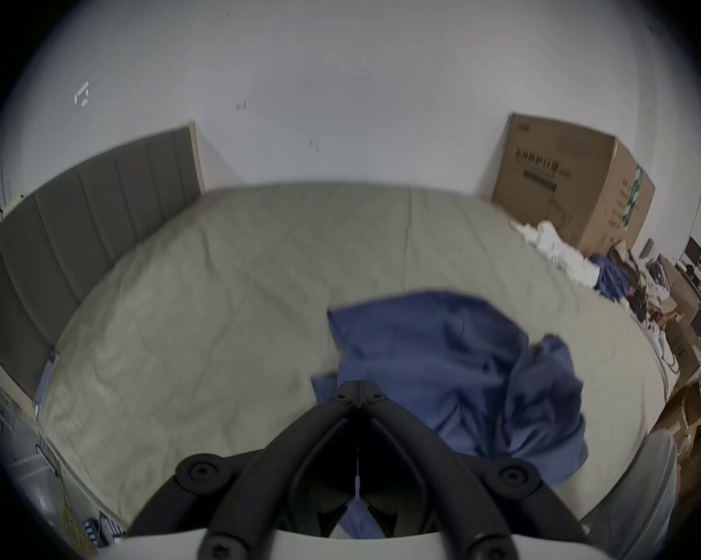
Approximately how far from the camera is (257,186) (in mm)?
919

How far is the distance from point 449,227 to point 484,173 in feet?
2.112

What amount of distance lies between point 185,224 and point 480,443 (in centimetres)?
89.7

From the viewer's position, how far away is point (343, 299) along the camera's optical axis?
0.359m

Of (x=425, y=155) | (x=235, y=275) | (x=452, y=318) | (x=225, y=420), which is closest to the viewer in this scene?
(x=225, y=420)

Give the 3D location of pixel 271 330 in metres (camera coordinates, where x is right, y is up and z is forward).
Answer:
(-0.114, -0.071, 0.306)

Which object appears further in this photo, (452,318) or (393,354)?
(452,318)

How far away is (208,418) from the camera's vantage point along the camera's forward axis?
0.639 ft

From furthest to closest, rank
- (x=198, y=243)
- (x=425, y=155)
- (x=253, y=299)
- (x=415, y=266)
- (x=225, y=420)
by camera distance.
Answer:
1. (x=425, y=155)
2. (x=198, y=243)
3. (x=415, y=266)
4. (x=253, y=299)
5. (x=225, y=420)

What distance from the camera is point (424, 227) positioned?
1.954ft

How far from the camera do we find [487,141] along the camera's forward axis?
829 millimetres

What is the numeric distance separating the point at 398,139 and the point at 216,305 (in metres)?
0.954

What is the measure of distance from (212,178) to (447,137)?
115.0cm

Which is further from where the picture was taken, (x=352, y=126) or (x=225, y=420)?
(x=352, y=126)

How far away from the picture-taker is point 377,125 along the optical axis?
2.703 feet

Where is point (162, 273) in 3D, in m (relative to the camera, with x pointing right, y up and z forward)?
(-0.434, 0.019, 0.403)

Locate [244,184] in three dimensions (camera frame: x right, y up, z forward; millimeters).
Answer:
(-520, 468, 970)

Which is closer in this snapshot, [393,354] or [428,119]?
[393,354]

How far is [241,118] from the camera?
771 mm

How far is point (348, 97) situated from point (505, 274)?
35.24 inches

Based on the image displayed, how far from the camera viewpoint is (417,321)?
0.309 metres

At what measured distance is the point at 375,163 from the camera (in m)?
0.935

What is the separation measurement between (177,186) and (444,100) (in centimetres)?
120.6
